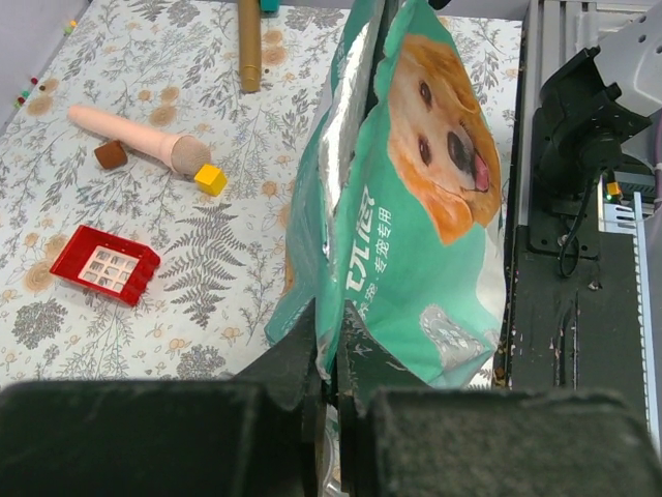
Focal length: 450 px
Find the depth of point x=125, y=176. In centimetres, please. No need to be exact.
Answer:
That's 59 cm.
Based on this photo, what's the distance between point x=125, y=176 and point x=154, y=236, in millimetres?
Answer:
Straight line: 109 mm.
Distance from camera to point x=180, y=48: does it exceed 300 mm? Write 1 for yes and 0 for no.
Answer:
1
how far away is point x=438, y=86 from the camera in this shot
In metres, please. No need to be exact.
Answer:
Somewhere near 0.24 m.
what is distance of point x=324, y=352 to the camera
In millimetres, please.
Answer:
The camera is 100 mm from point x=324, y=352.
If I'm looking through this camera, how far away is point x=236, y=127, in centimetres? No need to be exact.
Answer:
60 cm.
